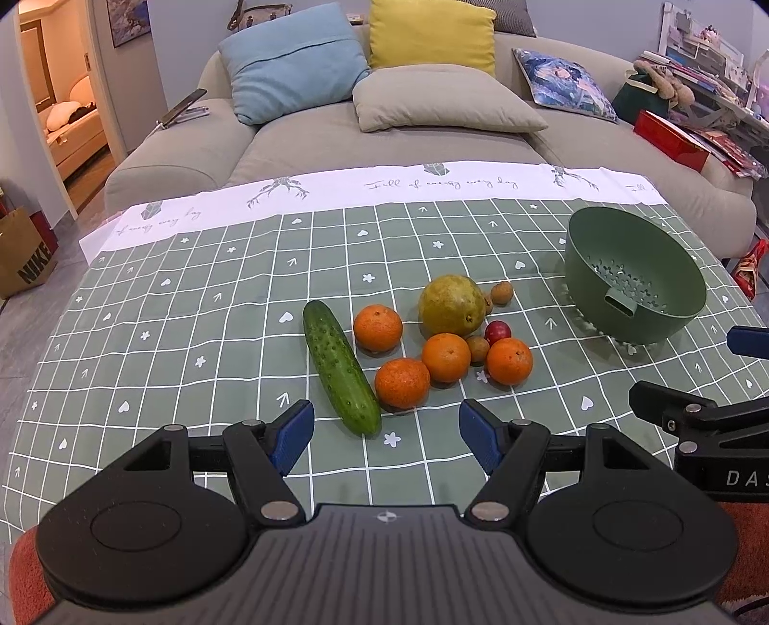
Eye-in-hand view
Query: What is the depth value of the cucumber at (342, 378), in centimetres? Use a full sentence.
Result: The z-distance from the camera to the cucumber at (342, 378) is 29.0 centimetres.
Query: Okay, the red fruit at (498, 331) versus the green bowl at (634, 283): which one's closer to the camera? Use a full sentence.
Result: Out of the red fruit at (498, 331) and the green bowl at (634, 283), closest to the camera is the red fruit.
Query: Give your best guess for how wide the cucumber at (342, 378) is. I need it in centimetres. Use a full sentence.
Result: For the cucumber at (342, 378), the width is 3.5 centimetres.
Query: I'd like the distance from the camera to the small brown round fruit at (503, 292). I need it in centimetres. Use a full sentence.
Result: Measured from the camera, the small brown round fruit at (503, 292) is 37.7 centimetres away.
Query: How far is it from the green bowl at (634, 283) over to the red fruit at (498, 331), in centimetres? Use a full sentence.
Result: The distance of the green bowl at (634, 283) from the red fruit at (498, 331) is about 25.2 centimetres.
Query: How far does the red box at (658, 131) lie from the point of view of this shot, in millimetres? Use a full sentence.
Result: The distance from the camera to the red box at (658, 131) is 791 millimetres.
